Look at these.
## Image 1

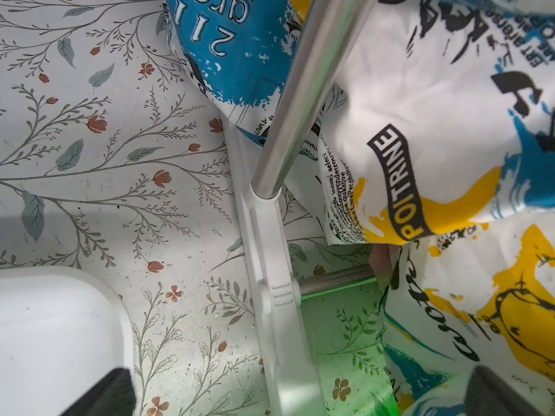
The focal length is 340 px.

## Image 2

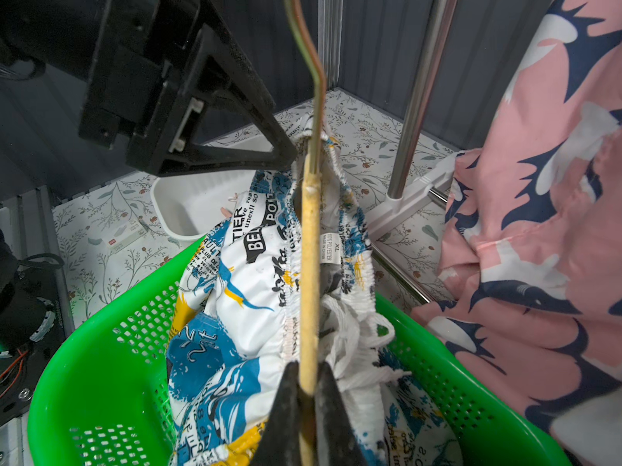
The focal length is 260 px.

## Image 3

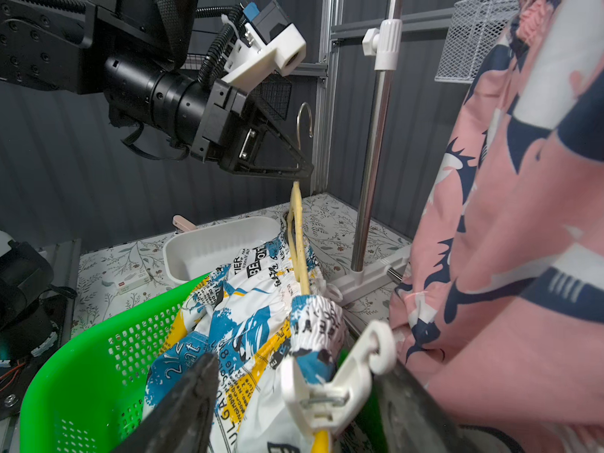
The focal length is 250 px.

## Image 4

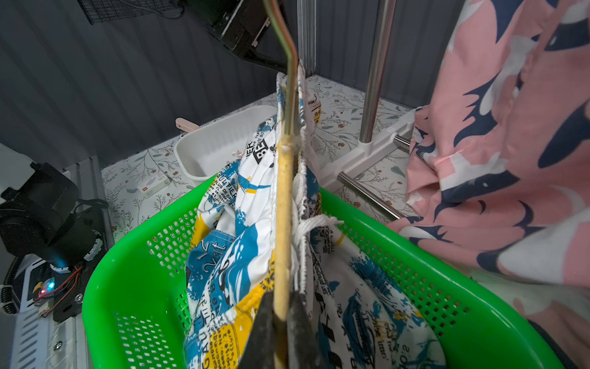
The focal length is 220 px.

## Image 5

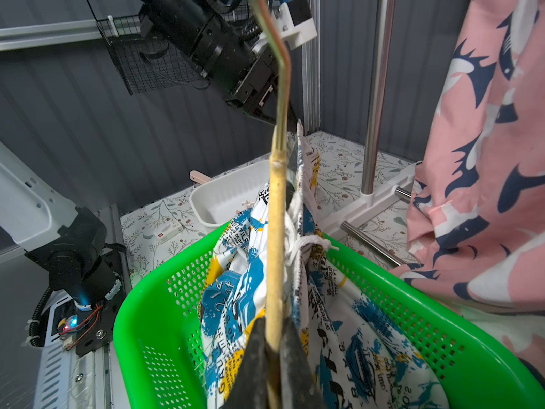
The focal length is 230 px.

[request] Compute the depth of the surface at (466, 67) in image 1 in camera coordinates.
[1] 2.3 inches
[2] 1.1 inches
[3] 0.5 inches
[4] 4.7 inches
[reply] 4
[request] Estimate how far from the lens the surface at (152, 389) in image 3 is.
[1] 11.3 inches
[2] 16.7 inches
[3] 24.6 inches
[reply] 1
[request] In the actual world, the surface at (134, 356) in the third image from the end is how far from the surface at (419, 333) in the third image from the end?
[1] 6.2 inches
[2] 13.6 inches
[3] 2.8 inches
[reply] 2
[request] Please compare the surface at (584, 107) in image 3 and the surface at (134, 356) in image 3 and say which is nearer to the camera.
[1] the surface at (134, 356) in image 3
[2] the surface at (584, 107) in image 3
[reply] 2
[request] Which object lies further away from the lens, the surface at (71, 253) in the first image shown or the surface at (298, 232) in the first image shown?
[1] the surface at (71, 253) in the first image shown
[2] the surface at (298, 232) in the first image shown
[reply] 2
